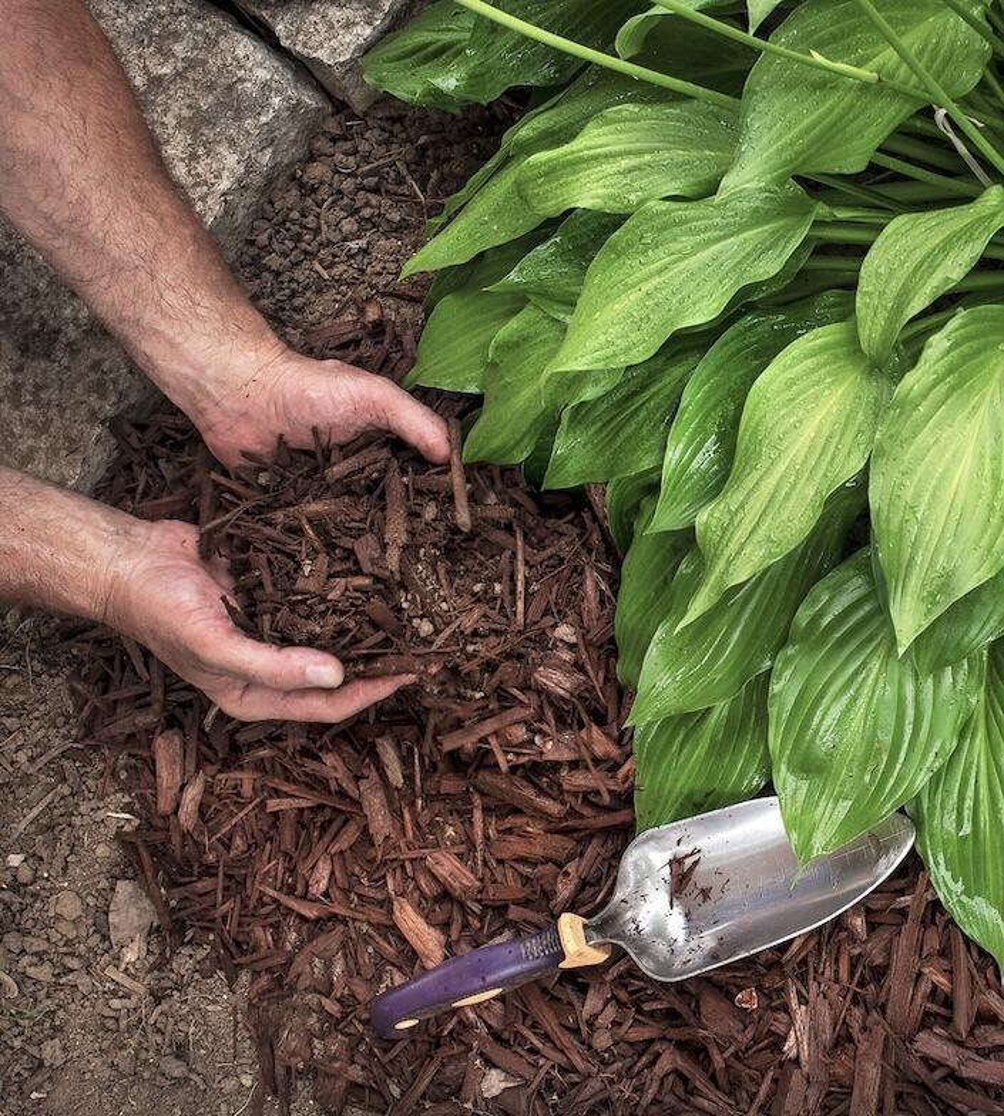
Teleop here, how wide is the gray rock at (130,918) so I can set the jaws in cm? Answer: 2.9 centimetres.
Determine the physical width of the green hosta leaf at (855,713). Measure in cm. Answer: 10.3 centimetres.
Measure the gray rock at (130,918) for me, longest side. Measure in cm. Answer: 4.9 centimetres.
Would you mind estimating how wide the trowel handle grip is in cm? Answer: 2.7 centimetres.
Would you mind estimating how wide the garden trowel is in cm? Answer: 8.3 centimetres.
